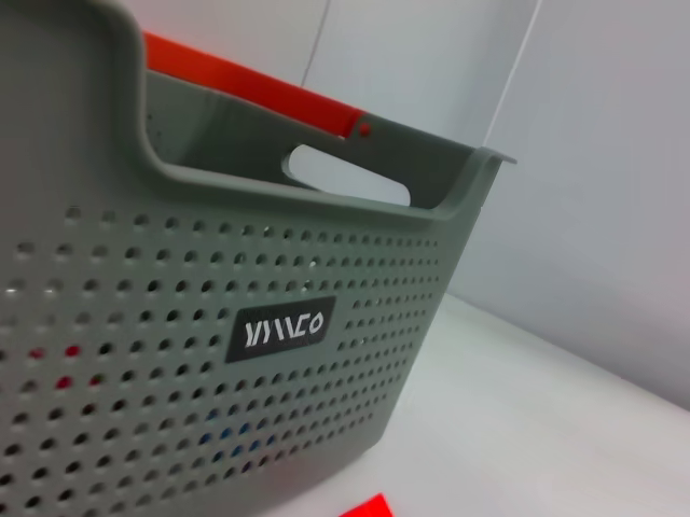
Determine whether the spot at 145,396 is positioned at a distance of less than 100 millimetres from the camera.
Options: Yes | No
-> No
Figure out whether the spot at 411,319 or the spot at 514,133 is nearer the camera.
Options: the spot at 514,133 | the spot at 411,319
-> the spot at 411,319
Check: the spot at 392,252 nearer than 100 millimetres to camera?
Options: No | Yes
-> No
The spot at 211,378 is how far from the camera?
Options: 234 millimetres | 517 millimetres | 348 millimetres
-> 234 millimetres
